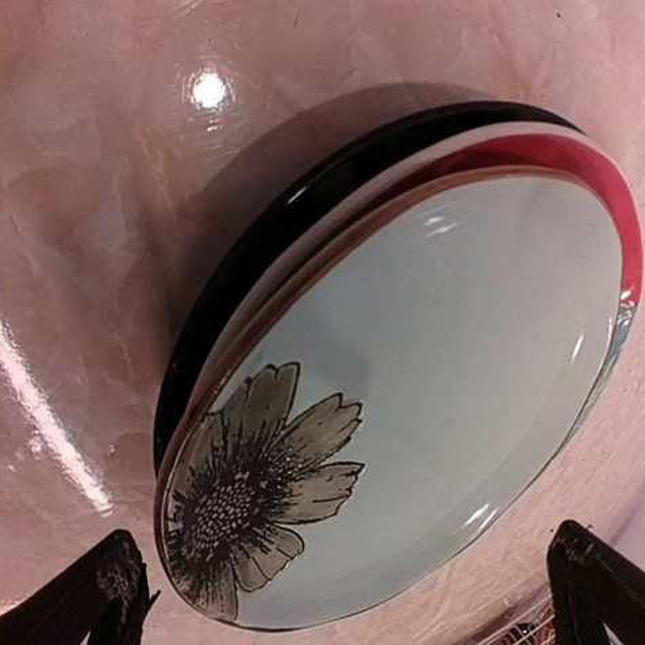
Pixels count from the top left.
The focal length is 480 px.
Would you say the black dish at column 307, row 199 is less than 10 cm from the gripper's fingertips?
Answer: Yes
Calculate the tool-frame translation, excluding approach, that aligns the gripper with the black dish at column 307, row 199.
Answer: 0.8 cm left; 6.6 cm up
